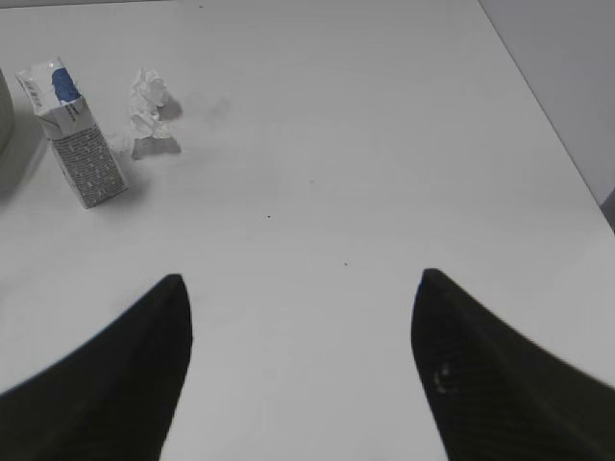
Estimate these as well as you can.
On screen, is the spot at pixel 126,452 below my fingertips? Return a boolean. True.
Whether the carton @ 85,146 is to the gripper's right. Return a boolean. False
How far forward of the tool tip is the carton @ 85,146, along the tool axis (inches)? About 10.3 in.
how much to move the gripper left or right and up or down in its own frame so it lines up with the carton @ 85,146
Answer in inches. Left 6.5 in; down 1.3 in.
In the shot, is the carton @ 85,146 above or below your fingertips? Above.
